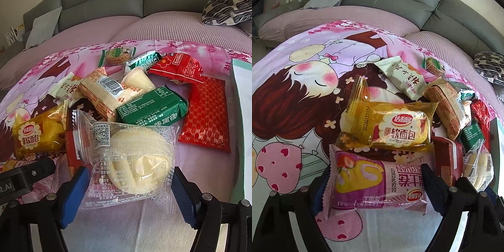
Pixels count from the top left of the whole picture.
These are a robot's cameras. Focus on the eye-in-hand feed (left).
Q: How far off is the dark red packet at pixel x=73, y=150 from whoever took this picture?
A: around 13 centimeters
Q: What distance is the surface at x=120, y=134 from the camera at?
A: around 11 centimeters
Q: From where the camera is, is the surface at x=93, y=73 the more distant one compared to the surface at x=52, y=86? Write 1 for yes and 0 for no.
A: 0
